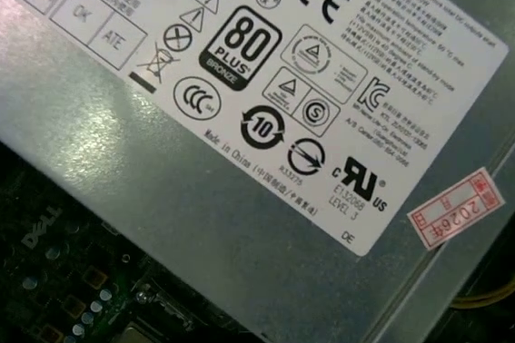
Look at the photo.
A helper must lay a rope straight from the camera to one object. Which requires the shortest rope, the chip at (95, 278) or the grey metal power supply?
The grey metal power supply
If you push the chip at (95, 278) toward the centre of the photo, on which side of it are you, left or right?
Left
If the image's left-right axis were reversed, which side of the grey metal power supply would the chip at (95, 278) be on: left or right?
Right
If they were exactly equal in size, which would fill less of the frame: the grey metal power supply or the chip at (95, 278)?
The chip
